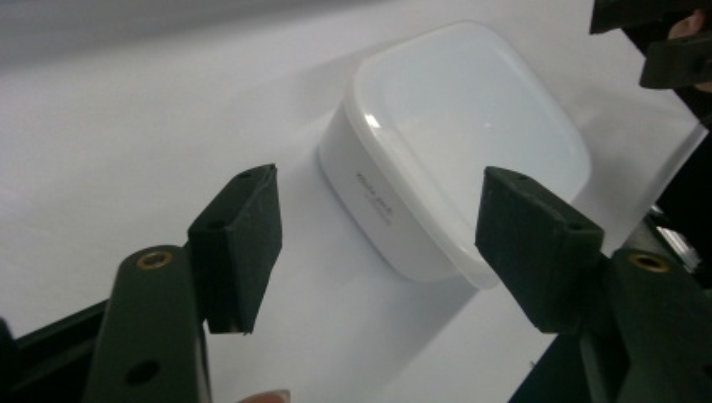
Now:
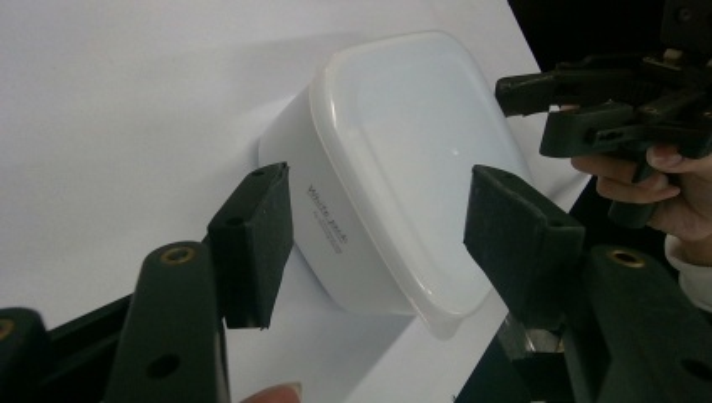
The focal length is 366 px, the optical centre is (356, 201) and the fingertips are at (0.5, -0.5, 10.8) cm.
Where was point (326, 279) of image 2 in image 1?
[385, 250]
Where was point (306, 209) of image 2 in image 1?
[356, 190]
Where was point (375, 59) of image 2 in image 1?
[401, 60]
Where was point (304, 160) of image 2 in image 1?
[350, 152]
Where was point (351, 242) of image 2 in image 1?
[397, 215]
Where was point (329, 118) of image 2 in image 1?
[363, 117]
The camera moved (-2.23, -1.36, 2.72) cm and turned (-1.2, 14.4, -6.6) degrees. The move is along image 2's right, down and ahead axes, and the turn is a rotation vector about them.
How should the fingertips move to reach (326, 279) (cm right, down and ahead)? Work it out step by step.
Match in image 1: (385, 250)
Lens distortion: small
Without the rotation = (385, 250) rotated by (1.2, -14.4, 6.6) degrees = (287, 240)
Shift in x = 287 − 326 = -39 px
Pixels from centre = 287 − 356 = -69 px
Depth = (focal length × move right − pixels from centre × move ahead) ÷ shift = (366 × (-2.23) − (-69) × 2.72) ÷ (-39) = (-816.18 − (-187.68)) ÷ (-39) = -628.5 ÷ (-39) = 16.1 cm
Right of the camera = (x − centre x) × depth ÷ focal length = (326 − 356) × 16.1 ÷ 366 = -1.3 cm
Down from the camera = (y − centre y) × depth ÷ focal length = (279 − 201) × 16.1 ÷ 366 = 3.4 cm
From the fingertips = (right, down, depth) − fingertips = (-1.3, 3.4, 16.1) − (0.5, -0.5, 10.8) = (-1.8, 3.9, 5.3) cm
Between the fingers? no
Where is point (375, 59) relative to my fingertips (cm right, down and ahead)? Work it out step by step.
Match in image 1: (401, 60)
Lens distortion: small
Without the rotation = (401, 60) rotated by (1.2, -14.4, 6.6) degrees = (325, 53)
Shift in x = 325 − 375 = -50 px
Pixels from centre = 325 − 356 = -31 px
Depth = (focal length × move right − pixels from centre × move ahead) ÷ shift = (366 × (-2.23) − (-31) × 2.72) ÷ (-50) = (-816.18 − (-84.32)) ÷ (-50) = -731.86 ÷ (-50) = 14.6 cm
Right of the camera = (x − centre x) × depth ÷ focal length = (375 − 356) × 14.6 ÷ 366 = 0.8 cm
Down from the camera = (y − centre y) × depth ÷ focal length = (59 − 201) × 14.6 ÷ 366 = -5.7 cm
From the fingertips = (right, down, depth) − fingertips = (0.8, -5.7, 14.6) − (0.5, -0.5, 10.8) = (0.3, -5.2, 3.8) cm
Between the fingers? no
